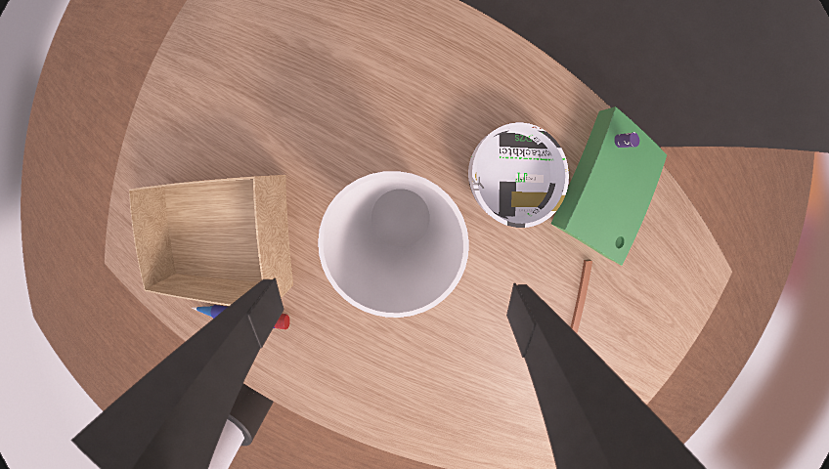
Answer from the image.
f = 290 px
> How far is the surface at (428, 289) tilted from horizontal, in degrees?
83°
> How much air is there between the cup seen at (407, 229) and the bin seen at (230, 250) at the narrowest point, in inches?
2.9 inches
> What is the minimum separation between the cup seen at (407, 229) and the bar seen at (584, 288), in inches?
6.7 inches
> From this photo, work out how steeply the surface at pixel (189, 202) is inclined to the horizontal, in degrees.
0°
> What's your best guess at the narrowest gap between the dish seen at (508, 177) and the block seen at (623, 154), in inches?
0.6 inches
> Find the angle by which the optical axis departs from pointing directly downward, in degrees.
12°
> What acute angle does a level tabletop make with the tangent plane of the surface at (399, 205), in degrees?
0°
